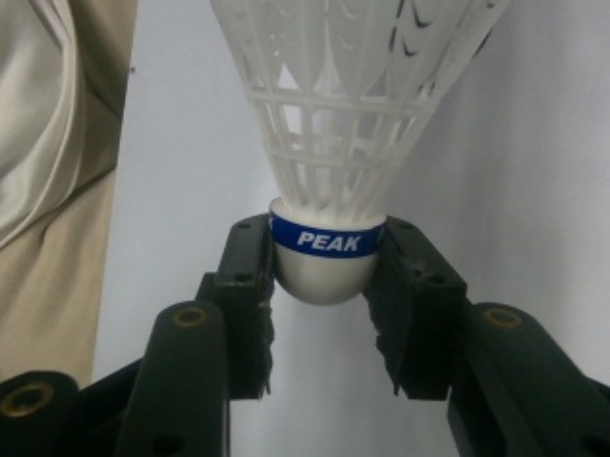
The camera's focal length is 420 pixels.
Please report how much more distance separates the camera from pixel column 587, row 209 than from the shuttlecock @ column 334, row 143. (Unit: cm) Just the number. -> 11.1
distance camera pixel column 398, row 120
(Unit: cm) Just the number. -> 6.5
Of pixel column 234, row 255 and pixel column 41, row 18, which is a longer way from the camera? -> pixel column 41, row 18
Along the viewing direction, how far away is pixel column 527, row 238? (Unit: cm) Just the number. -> 17.4
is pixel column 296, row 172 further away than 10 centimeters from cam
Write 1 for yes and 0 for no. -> 0
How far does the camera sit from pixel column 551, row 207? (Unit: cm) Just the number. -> 17.5
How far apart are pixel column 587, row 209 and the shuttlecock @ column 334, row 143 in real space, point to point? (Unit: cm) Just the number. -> 15.6
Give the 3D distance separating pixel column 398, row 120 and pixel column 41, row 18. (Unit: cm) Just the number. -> 22.9
